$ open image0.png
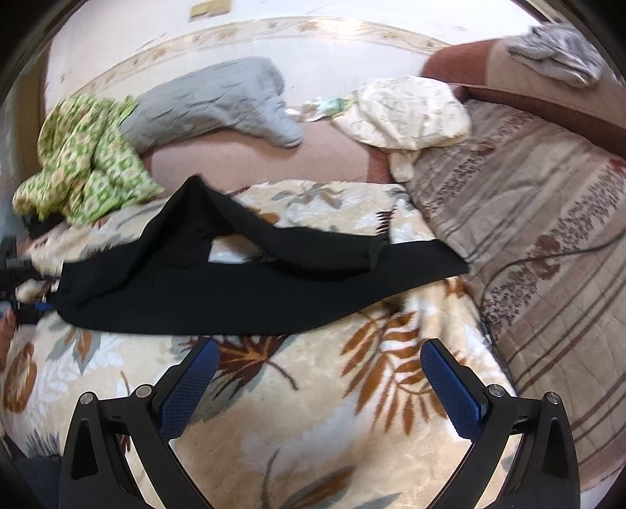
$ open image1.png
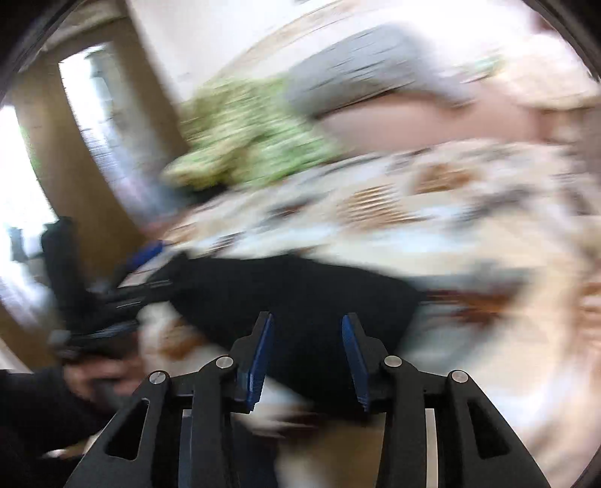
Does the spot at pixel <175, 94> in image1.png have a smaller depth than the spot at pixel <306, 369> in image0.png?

no

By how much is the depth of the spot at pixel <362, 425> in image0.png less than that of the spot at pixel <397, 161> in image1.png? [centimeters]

31.1 cm

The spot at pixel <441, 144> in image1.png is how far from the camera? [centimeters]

approximately 45.7 cm

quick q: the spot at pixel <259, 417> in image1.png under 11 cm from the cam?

no

